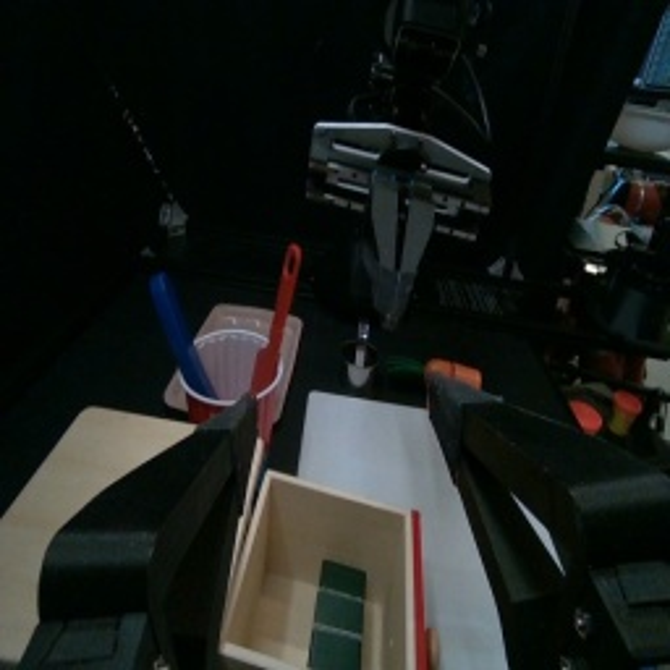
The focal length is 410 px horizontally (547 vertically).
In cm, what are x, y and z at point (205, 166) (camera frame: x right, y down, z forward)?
(-23.6, -23.3, 73.8)

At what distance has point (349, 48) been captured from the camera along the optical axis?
0.646 metres

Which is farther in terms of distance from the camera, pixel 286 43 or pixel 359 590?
pixel 286 43

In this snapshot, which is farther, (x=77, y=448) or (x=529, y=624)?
(x=77, y=448)

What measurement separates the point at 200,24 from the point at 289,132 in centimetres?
18.8

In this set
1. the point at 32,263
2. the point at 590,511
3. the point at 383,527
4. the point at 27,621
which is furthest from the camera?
the point at 32,263

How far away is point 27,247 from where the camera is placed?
1.455ft

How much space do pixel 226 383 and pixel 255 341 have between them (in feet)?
0.139

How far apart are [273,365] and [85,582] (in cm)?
28.8

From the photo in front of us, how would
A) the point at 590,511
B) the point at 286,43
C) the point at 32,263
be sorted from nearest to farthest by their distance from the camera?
the point at 590,511 < the point at 32,263 < the point at 286,43

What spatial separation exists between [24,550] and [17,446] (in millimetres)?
216

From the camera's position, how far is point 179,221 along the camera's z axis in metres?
0.747

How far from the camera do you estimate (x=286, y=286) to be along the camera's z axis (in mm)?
350

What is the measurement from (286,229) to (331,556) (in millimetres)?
540

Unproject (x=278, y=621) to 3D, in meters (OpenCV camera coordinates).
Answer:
(-0.041, 0.152, 0.292)

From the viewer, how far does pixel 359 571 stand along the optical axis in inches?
11.92

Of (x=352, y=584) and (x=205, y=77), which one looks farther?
(x=205, y=77)

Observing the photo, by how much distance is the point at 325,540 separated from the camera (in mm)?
300

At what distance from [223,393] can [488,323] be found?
450 millimetres

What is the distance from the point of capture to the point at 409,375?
530mm

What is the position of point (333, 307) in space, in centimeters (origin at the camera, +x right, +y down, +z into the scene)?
(-0.4, -3.5, 62.1)

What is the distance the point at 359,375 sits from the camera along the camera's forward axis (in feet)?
1.671

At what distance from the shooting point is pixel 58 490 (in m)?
0.246
